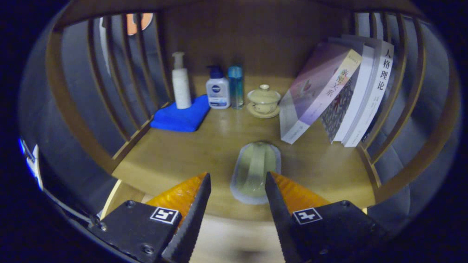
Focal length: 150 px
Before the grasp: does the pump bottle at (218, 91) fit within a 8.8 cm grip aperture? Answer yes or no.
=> Yes
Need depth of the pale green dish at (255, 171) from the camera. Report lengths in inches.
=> 7.5 in
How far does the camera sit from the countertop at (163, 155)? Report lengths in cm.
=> 27.2 cm
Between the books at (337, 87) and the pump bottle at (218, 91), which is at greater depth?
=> The pump bottle
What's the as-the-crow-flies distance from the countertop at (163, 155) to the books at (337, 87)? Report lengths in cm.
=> 36.0 cm
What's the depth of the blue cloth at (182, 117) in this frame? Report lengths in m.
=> 0.355 m
